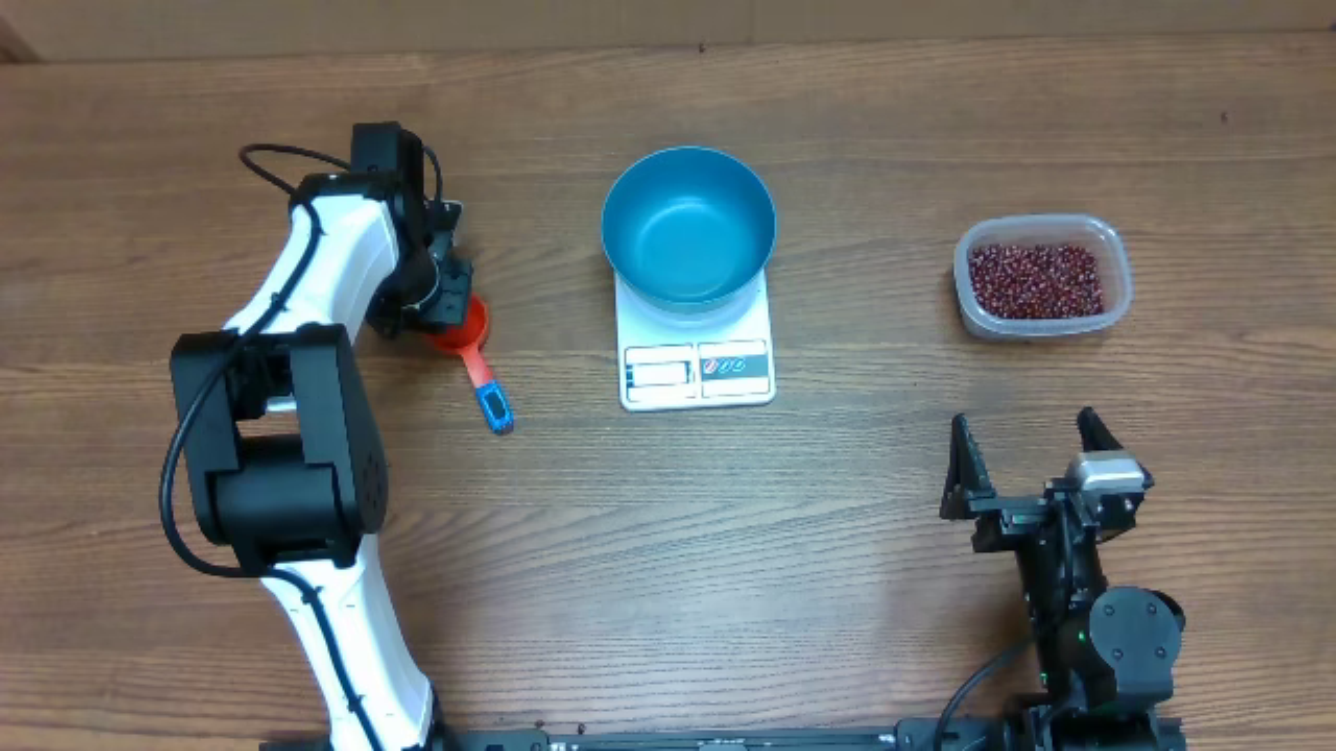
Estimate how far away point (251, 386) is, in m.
0.552
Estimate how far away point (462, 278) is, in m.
0.875
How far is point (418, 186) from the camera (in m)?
0.801
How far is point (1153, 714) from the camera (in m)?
0.644
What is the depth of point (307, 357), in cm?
51.4
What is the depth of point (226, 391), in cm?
51.6
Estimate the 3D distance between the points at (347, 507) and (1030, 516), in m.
0.466
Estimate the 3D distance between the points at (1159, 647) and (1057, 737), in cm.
10.0
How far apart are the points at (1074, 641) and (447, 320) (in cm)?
56.9
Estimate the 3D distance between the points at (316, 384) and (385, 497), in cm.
9.7
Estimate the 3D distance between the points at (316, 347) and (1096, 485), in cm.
58.3
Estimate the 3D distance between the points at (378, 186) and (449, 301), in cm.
19.5
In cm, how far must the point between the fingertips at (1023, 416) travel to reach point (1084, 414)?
4.7
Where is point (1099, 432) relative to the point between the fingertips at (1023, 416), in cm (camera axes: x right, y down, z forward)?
4.8, 1.2, -2.5
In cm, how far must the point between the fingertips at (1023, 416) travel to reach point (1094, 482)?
7.5
